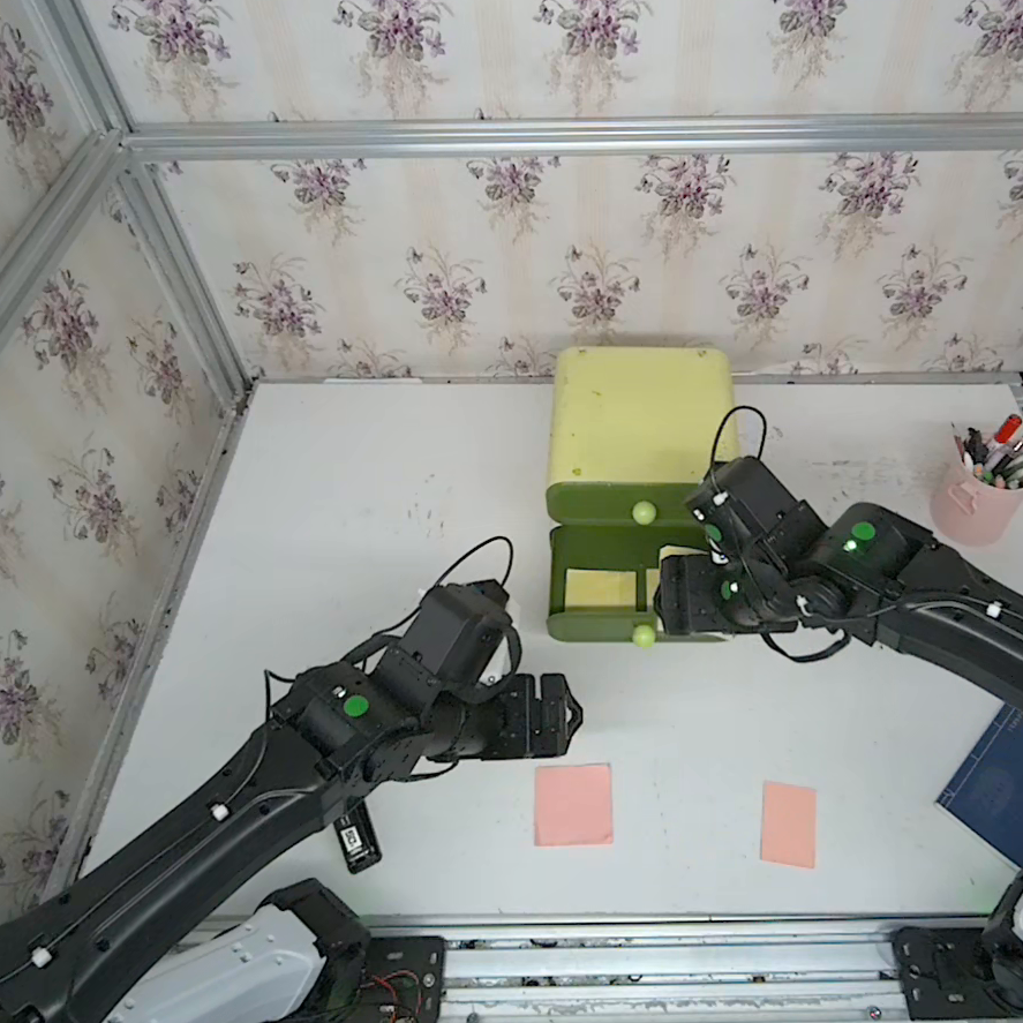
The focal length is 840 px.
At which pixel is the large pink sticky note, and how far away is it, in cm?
(573, 806), 84.7 cm
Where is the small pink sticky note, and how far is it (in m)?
(787, 809), 0.854 m
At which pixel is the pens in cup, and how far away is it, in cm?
(1008, 457), 101.5 cm
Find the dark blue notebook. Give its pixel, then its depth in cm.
(1007, 791), 84.7 cm
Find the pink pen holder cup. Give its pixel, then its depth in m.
(965, 509), 0.998 m
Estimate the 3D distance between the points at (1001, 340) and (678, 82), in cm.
63.1
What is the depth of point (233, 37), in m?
0.898
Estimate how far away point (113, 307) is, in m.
0.981
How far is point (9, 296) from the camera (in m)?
0.755
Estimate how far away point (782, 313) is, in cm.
119.9
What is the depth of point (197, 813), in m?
0.471
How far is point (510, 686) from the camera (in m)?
0.687
